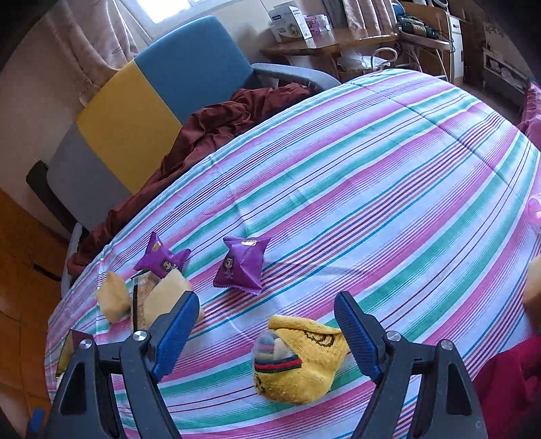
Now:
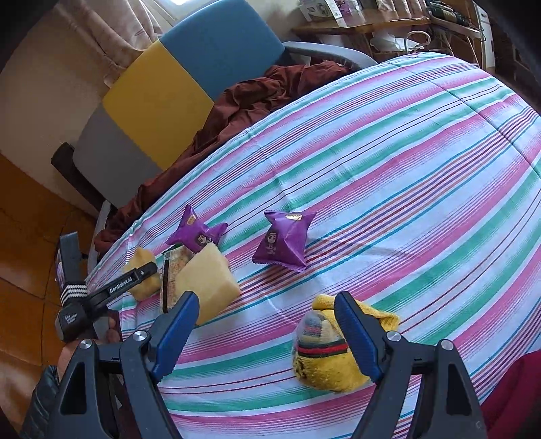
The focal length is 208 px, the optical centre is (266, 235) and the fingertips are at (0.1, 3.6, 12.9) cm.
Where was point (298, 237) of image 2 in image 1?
[253, 262]
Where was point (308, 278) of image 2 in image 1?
[265, 299]
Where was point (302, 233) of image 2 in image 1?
[258, 258]
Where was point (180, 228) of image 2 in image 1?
[146, 254]
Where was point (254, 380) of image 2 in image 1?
[222, 397]
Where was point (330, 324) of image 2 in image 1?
[283, 342]
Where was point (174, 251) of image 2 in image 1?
[142, 277]
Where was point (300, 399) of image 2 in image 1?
[267, 413]
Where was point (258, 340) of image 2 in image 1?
[223, 359]
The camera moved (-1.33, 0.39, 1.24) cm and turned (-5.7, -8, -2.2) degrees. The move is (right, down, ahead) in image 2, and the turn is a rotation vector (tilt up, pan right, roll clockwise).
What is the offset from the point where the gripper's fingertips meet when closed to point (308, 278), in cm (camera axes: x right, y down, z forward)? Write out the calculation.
In image 1: (265, 299)
Lens distortion: small
With the camera's turn undone = (265, 299) rotated by (5.7, 8, 2.2) degrees = (292, 278)
Parallax in x = 292 − 308 = -16 px
Pixels from centre = 292 − 266 = 26 px
Depth = (focal length × move right − pixels from centre × move ahead) / parallax = (208 × (-1.33) − 26 × 1.24) / (-16) = (-276.64 − 32.24) / (-16) = -308.88 / (-16) = 19.3 cm
Right of the camera ≈ 4.0 cm
Down from the camera ≈ 4.1 cm
From the fingertips = (right, down, depth) − fingertips = (4.0, 4.1, 19.3) − (0.1, 3.6, 12.9) = (3.9, 0.5, 6.4) cm
Between the fingers? no
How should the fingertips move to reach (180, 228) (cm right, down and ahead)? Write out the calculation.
In image 1: (146, 254)
Lens distortion: too large to triangulate
Depth ≈ 24.6 cm
Right of the camera ≈ -10.8 cm
Down from the camera ≈ -0.9 cm
From the fingertips = (right, down, depth) − fingertips = (-10.8, -0.9, 24.6) − (0.1, 3.6, 12.9) = (-10.9, -4.5, 11.7) cm
Between the fingers? no
